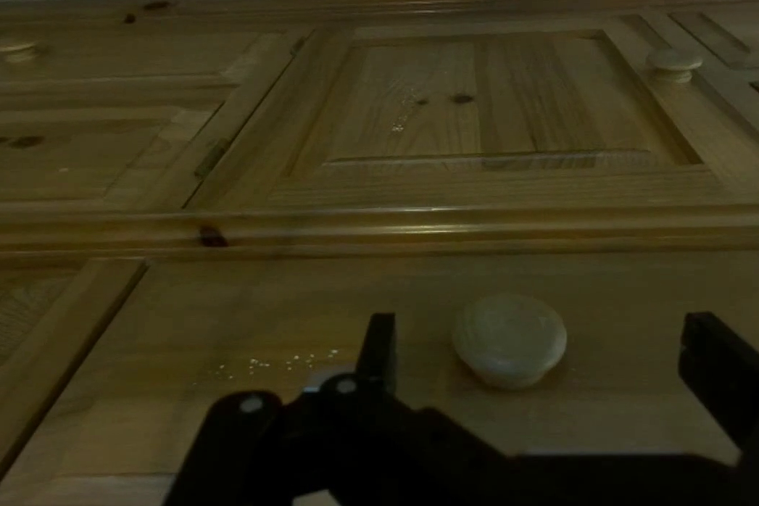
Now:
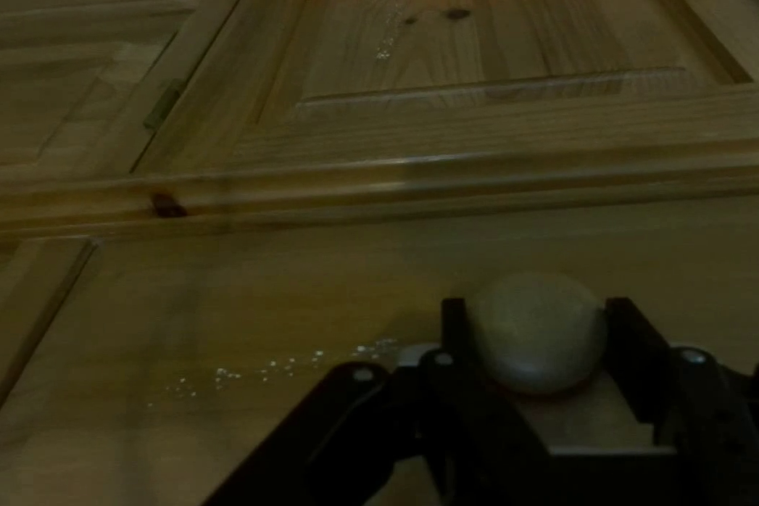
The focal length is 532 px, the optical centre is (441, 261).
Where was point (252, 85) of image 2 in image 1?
[286, 147]
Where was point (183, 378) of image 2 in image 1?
[220, 366]
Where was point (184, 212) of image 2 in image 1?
[225, 242]
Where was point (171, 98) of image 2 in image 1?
[217, 154]
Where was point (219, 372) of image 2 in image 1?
[252, 362]
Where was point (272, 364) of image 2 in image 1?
[296, 357]
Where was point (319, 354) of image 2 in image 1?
[334, 352]
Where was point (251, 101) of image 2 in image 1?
[285, 159]
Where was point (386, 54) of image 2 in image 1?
[400, 127]
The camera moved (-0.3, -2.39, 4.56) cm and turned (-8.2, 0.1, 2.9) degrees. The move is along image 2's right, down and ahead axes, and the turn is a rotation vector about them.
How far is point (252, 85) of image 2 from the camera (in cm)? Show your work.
In image 1: (286, 147)
Lens distortion: small
Corrected for the turn = (286, 147) rotated by (8.2, -0.1, -2.9) degrees = (271, 73)
Shift in x = 271 - 252 = 19 px
Pixels from centre = 271 - 441 = -170 px
Depth = (focal length * move right - pixels from centre * move ahead) / shift = (532 * (-0.3) - (-170) * 4.56) / 19 = (-159.6 - (-775.2)) / 19 = 615.6 / 19 = 32.4 cm
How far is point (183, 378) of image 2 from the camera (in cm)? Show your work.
In image 1: (220, 366)
Lens distortion: small
Corrected for the turn = (220, 366) rotated by (8.2, -0.1, -2.9) degrees = (227, 299)
Shift in y = 299 - 378 = -79 px
Pixels from centre = 299 - 261 = 38 px
Depth = (focal length * move down - pixels from centre * move ahead) / shift = (532 * (-2.39) - 38 * 4.56) / (-79) = (-1271.48 - 173.28) / (-79) = -1444.76 / (-79) = 18.3 cm
